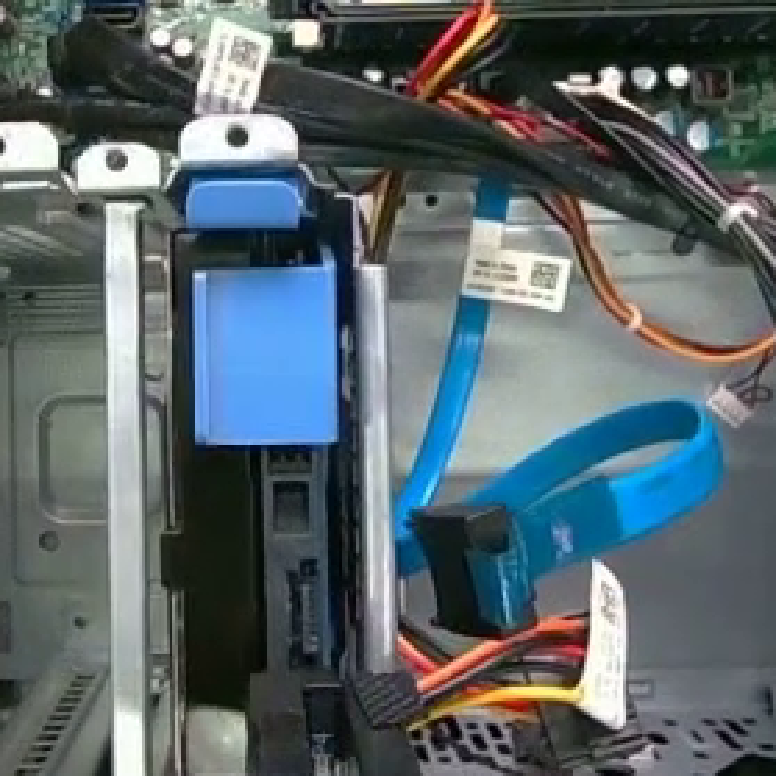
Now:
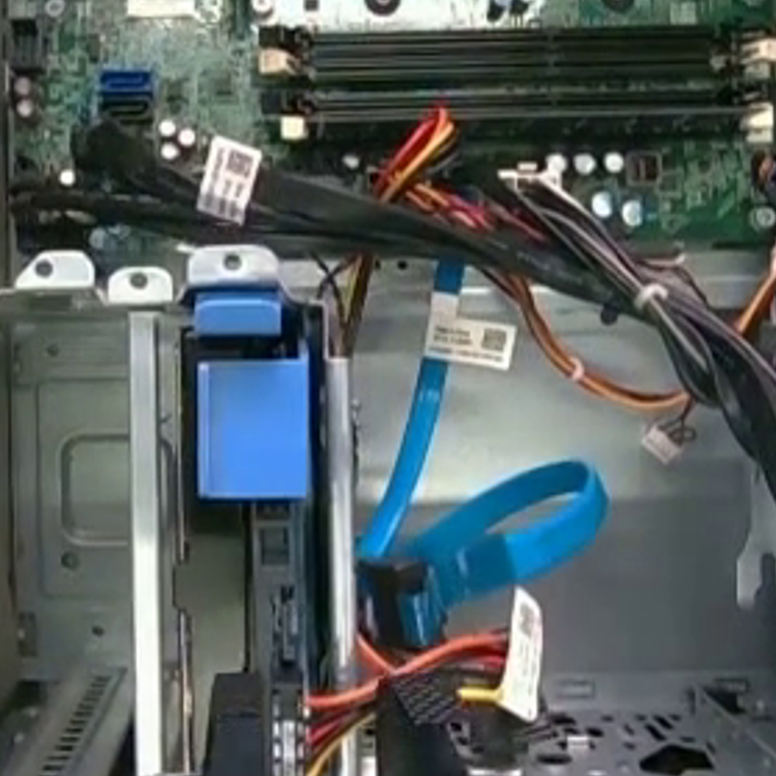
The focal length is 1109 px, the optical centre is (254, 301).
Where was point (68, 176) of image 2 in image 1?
[45, 91]
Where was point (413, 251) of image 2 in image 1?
[451, 165]
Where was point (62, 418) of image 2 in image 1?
[39, 379]
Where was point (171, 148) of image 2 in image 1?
[164, 57]
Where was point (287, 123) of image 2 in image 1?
[300, 29]
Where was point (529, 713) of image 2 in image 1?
[616, 718]
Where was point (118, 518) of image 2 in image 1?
[101, 492]
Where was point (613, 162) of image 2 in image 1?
[677, 76]
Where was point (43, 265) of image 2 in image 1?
out of view
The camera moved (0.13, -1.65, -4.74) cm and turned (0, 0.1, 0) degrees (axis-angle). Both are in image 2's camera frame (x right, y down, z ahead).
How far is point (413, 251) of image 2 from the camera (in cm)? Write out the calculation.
Same point in image 1: (451, 165)
Lens distortion: small
Without the rotation = (451, 165) rotated by (0, -0.1, 0) degrees = (449, 165)
Disparity in y = 165 - 251 = -86 px
Pixels from centre = 165 - 301 = -136 px
Depth = (focal length × move down - pixels from centre × move ahead) / disparity = (1109 × (-1.65) - (-136) × (-4.74)) / (-86) = (-1829.85 - 644.64) / (-86) = -2474.49 / (-86) = 28.8 cm
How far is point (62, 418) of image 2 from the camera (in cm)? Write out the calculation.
Same point in image 1: (39, 379)
Lens distortion: small
Without the rotation = (39, 379) rotated by (0, -0.1, 0) degrees = (37, 379)
Disparity in y = 379 - 418 = -39 px
Pixels from centre = 379 - 301 = 78 px
Depth = (focal length × move down - pixels from centre × move ahead) / disparity = (1109 × (-1.65) - 78 × (-4.74)) / (-39) = (-1829.85 - (-369.72)) / (-39) = -1460.13 / (-39) = 37.4 cm
